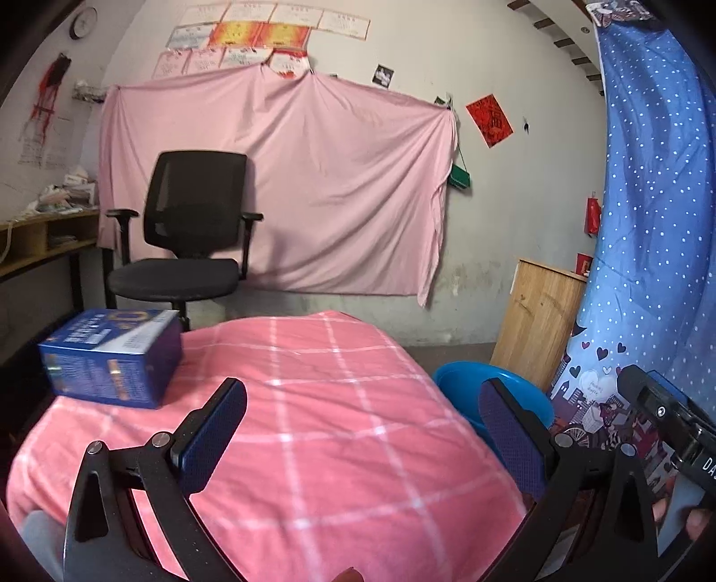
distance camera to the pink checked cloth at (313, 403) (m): 0.317
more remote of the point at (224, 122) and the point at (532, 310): point at (224, 122)
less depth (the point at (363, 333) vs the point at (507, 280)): point at (363, 333)
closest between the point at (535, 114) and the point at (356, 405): point at (356, 405)
